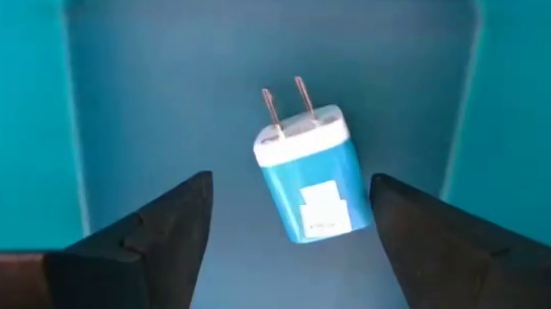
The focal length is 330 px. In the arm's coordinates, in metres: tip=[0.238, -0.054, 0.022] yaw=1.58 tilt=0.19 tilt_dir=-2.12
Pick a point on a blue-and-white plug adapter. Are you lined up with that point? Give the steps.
Blue-and-white plug adapter: at (307, 174)
Spot straight below the gripper: (293, 185)
Gap right in the picture ≈ 0.004 m
Gap up in the picture ≈ 0.008 m
Picture right, in the arm's axes = (cos(yaw), sin(yaw)) = (cos(1.58), sin(1.58)) = (-0.009, 1.000)
Picture up, in the arm's axes = (-sin(yaw), cos(yaw)) = (-1.000, -0.009)
Move = gap right × picture right + gap up × picture up = 0.004 × (-0.009, 1.000) + 0.008 × (-1.000, -0.009) = (-0.008, 0.004) m
New position = tip + move = (0.238, -0.054) + (-0.008, 0.004) = (0.230, -0.050) m
Length of the move = √((-0.008)² + 0.004²) = 0.009 m
Lined up (within 0.02 m)? 0.009 < 0.02, so yes
